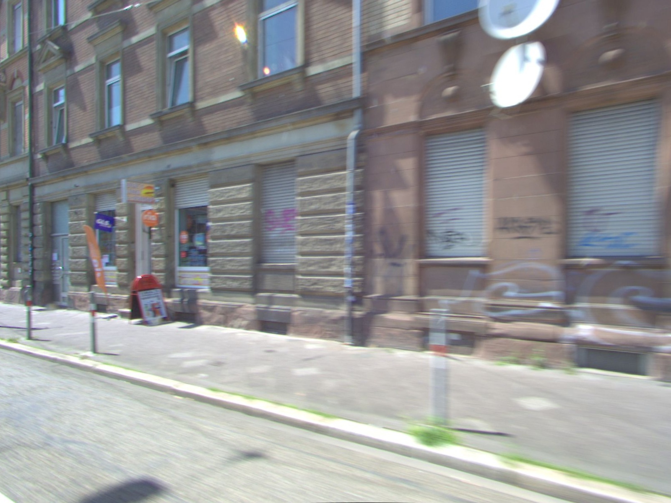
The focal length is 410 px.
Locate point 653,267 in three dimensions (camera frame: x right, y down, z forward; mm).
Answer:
(3843, 186, 4738)

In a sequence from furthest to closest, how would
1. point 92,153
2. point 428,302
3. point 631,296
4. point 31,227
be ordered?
point 31,227
point 92,153
point 428,302
point 631,296

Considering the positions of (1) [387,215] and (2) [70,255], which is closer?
(1) [387,215]

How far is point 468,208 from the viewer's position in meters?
6.30

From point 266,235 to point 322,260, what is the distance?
69.2 inches

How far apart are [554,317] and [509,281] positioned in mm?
729

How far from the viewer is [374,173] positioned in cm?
696

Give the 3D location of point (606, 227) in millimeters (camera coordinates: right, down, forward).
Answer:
(3585, -308, 5230)

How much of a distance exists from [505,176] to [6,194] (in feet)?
57.6

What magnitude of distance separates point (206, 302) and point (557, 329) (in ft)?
23.3

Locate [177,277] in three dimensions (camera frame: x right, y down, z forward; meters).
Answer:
(-3.91, 0.63, 10.48)

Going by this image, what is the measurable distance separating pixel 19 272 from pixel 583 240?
58.3 ft

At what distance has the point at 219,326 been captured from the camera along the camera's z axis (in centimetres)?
902

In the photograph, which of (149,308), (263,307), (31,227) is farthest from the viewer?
(31,227)

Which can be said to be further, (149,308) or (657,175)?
(149,308)

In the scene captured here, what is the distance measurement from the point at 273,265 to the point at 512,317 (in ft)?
15.2

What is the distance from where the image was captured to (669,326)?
4.57 meters

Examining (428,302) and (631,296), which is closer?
(631,296)

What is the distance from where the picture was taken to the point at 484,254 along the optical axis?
6152 millimetres

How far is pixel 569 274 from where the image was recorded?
530cm

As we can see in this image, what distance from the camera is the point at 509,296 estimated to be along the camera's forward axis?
5672mm

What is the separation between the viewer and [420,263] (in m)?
6.49

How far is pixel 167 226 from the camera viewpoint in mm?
10302
